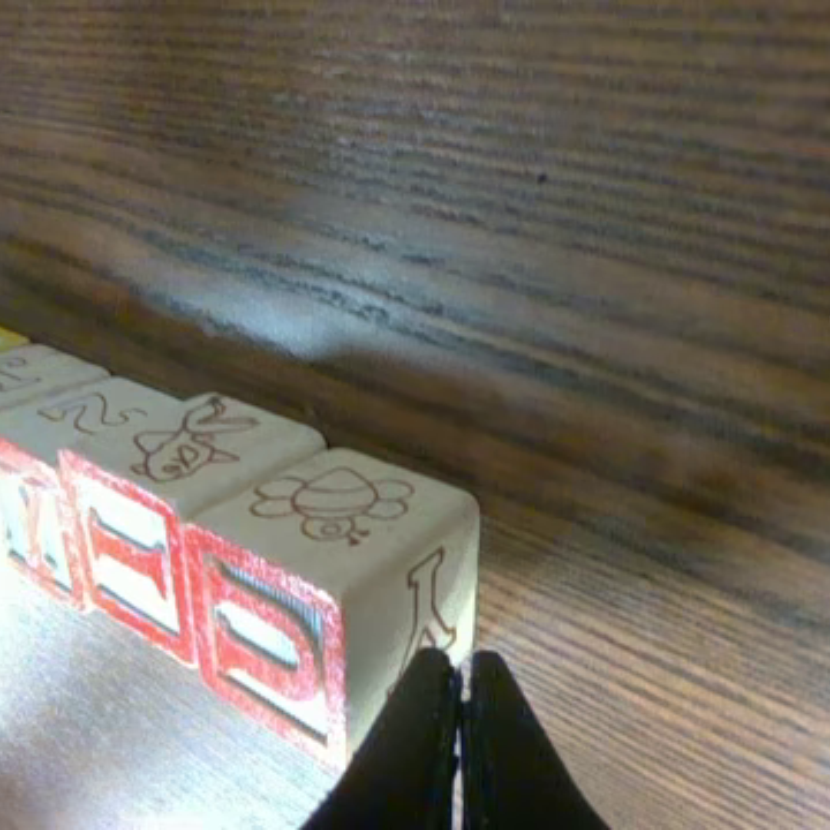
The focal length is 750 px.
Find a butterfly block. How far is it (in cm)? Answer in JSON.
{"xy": [330, 554], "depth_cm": 9.8}
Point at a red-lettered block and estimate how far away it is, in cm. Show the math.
Pixel: (17, 439)
Edge pixels: (11, 559), (86, 385)
Span in pixels = sqrt((86 - 11)**2 + (559 - 385)**2) = 189 px
Real span ~ 3.5 cm
Distance = focal length * real span / span in pixels = 750 * 3.5 / 189 = 13.9 cm
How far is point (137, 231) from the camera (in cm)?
14.1
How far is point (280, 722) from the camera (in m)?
0.106
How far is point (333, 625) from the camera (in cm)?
9.3
